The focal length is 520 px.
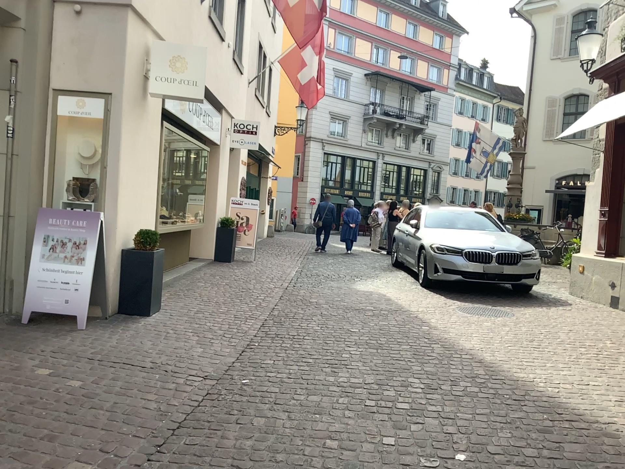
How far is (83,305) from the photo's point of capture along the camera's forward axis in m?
4.88

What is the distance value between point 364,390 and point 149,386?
1541 millimetres

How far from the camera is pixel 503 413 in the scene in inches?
134

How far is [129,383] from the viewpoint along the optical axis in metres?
3.70

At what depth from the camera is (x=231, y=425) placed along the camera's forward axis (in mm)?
3158

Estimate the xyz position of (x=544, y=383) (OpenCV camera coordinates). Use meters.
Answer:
(1.82, 1.14, 3.99)

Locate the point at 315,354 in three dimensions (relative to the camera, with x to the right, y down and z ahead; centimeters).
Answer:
(7, 107, 467)

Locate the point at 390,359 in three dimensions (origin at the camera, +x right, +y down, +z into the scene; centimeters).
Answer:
(73, 110, 458)

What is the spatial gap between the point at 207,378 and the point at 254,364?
0.51 meters

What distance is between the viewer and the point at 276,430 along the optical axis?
311 centimetres

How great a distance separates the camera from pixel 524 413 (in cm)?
341

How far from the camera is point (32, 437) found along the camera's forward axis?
2.83 m

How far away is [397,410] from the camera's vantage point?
3.44 meters

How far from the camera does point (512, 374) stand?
13.8 feet
